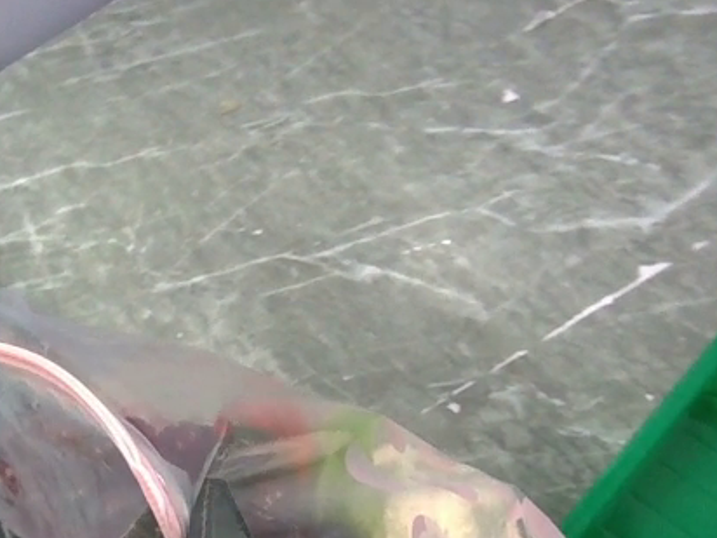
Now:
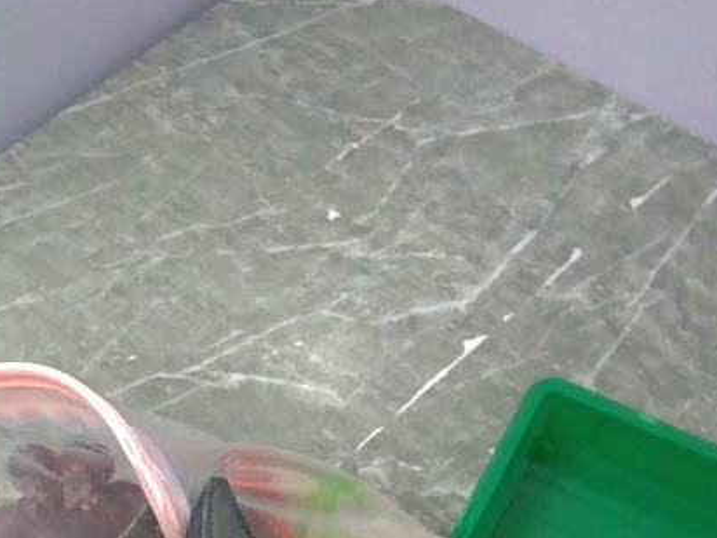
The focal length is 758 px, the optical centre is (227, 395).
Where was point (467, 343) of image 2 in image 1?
[643, 269]
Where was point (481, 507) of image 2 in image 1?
[633, 462]
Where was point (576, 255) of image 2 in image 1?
out of view
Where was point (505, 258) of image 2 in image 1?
[710, 174]
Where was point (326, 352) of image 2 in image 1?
[475, 256]
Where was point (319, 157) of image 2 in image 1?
[504, 25]
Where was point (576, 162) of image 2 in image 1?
out of view
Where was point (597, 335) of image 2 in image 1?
out of view
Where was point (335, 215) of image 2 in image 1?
[511, 97]
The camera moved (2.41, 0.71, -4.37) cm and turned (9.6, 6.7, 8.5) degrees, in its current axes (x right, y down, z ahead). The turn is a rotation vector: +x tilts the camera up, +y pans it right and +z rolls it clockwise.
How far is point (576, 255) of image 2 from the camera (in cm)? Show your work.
Match in image 1: out of view, so can't triangulate
Depth by eye ≈ 61.3 cm
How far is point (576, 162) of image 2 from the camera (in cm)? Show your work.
Match in image 1: out of view, so can't triangulate
Depth by eye ≈ 65.6 cm
